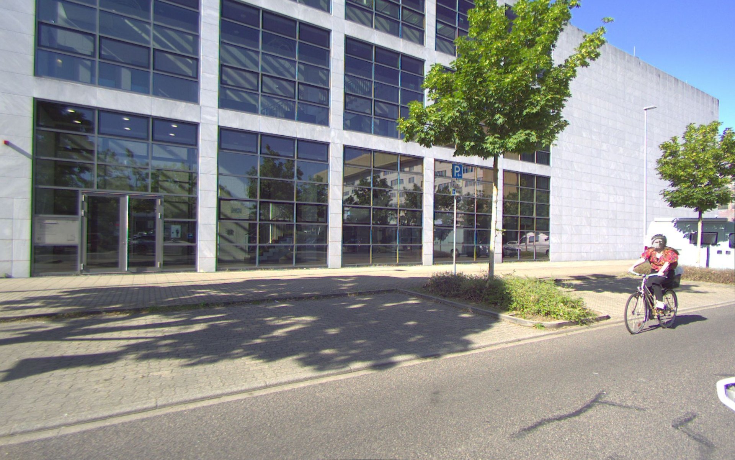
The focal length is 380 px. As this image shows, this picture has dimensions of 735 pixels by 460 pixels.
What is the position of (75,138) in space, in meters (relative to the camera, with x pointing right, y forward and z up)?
(-14.15, 18.11, 4.36)

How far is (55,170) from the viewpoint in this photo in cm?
1669

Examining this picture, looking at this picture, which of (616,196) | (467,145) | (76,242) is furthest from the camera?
(616,196)

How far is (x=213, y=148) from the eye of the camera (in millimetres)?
14026

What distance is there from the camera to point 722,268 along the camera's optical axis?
14307mm

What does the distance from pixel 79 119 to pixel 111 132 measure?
30.8ft

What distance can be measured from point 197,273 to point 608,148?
29310 millimetres

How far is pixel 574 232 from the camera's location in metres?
26.1

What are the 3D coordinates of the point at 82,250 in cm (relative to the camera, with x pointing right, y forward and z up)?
(-921, 1207, -54)

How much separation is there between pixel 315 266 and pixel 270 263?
1790 mm

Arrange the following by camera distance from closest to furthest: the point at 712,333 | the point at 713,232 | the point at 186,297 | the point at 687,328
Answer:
the point at 712,333
the point at 687,328
the point at 186,297
the point at 713,232

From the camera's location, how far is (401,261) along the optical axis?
18545 millimetres

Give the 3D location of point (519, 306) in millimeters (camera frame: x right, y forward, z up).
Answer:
(2958, 7492, -1412)

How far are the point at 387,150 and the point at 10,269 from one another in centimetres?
1430

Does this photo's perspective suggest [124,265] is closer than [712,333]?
No

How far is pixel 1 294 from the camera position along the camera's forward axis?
7.87 meters

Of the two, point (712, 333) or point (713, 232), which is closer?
point (712, 333)

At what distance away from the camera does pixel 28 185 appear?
11390 millimetres

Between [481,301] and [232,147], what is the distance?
1093 centimetres

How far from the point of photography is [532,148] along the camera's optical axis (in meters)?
8.84

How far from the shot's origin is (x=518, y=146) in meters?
8.58

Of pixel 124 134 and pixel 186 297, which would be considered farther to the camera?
pixel 124 134

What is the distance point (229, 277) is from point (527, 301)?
8.40 meters
